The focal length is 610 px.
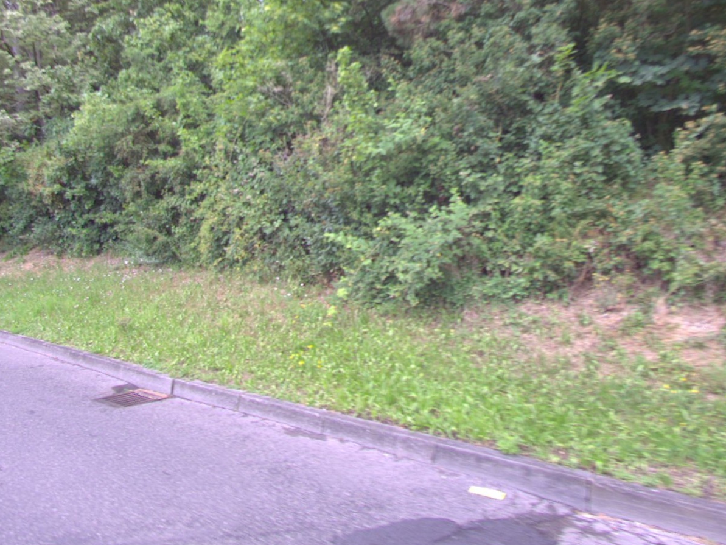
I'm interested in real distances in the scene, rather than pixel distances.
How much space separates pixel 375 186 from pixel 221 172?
324 centimetres

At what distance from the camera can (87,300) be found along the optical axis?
918 centimetres

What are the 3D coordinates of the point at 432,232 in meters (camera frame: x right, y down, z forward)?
(0.69, -0.39, 6.18)

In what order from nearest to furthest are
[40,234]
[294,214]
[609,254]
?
[609,254], [294,214], [40,234]

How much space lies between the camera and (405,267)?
6.37 m

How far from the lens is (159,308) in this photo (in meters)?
7.76

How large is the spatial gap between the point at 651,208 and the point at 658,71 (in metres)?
2.05

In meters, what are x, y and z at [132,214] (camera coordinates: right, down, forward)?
(-4.59, -1.12, 11.72)

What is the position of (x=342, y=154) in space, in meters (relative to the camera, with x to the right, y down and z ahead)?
(-0.28, -1.51, 7.96)

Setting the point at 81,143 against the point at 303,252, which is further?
the point at 81,143

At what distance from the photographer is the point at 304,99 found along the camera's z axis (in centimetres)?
831

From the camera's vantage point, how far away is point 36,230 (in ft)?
50.1

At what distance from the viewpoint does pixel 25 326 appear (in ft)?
27.0

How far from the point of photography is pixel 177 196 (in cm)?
1082

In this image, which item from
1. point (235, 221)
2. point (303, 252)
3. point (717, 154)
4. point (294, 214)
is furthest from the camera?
point (235, 221)

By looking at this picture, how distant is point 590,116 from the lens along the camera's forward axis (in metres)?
6.33

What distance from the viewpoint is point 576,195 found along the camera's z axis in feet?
20.4

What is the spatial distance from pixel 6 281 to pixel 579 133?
445 inches

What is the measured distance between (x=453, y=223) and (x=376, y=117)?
180 centimetres

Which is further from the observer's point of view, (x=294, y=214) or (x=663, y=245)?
(x=294, y=214)

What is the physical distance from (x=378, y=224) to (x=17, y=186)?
13984 millimetres

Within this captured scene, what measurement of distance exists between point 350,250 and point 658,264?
335 centimetres

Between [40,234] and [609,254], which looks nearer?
[609,254]
